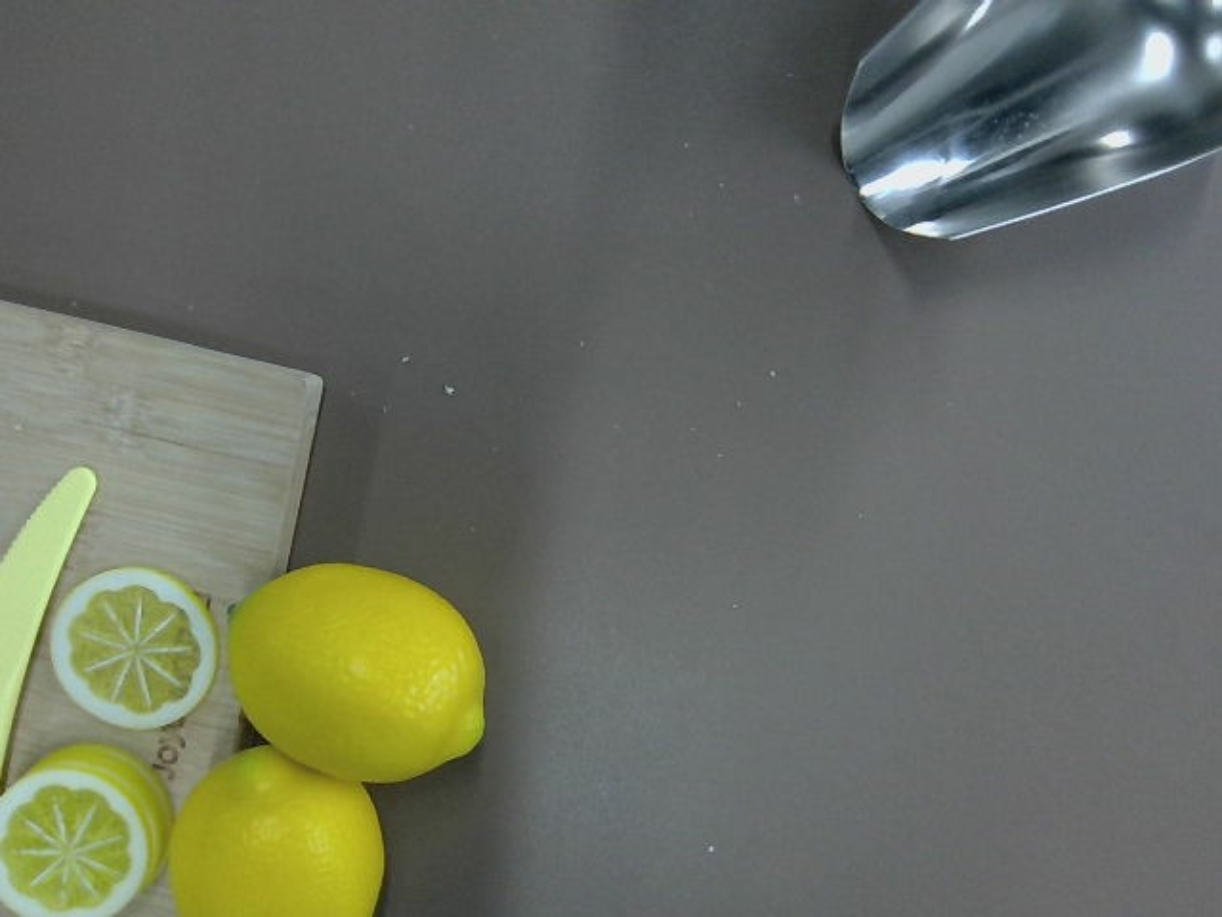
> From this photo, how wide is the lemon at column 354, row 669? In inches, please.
around 3.2 inches
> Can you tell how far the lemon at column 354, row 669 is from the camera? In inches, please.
around 10.6 inches
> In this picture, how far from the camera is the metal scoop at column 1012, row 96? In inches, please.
around 11.5 inches
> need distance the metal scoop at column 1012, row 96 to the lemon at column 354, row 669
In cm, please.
around 28.1 centimeters
